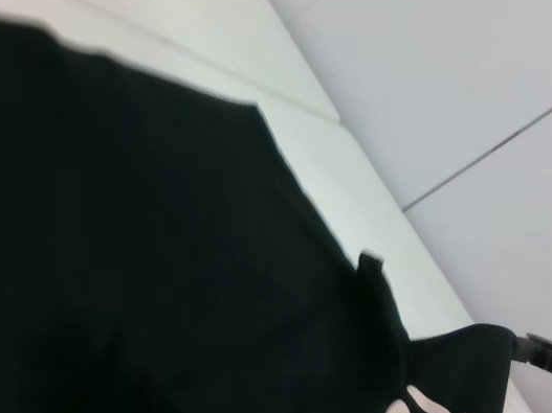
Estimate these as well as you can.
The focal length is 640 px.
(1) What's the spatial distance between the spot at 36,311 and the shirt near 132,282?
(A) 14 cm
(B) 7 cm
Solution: B
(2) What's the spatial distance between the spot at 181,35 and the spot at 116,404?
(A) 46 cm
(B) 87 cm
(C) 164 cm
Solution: A
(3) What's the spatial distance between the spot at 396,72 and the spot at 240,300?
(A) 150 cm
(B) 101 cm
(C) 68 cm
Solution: C
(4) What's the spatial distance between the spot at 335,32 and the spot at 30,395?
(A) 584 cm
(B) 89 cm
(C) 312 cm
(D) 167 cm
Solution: B
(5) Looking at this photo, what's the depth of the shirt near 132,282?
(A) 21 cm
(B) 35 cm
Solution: B
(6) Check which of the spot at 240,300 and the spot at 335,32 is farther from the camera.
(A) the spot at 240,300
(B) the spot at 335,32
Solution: B
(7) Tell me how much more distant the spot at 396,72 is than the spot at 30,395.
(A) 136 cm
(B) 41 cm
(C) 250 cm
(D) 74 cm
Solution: D
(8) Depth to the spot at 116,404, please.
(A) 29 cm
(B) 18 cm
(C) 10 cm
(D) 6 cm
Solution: A
